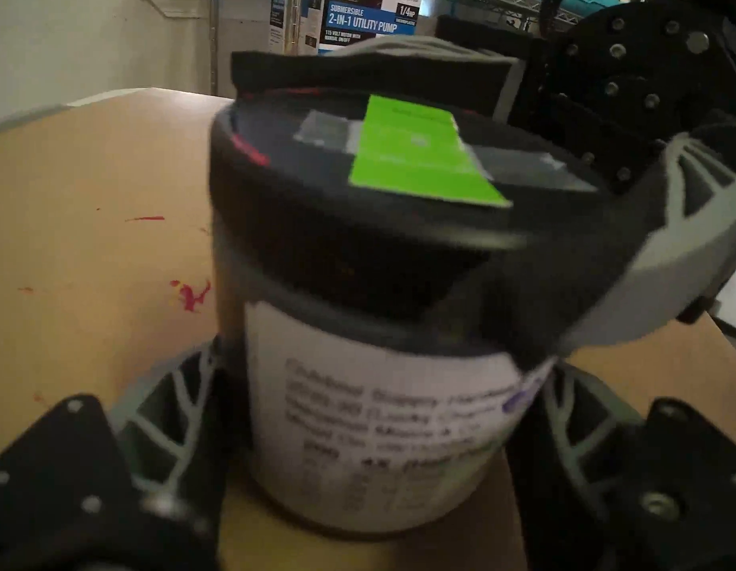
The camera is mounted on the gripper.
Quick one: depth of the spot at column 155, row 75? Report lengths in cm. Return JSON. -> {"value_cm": 83.1}
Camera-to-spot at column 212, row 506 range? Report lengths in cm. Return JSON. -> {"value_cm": 8.0}
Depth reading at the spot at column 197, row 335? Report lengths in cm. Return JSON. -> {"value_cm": 12.5}
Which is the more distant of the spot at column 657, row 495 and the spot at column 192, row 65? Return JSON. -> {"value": "spot at column 192, row 65"}
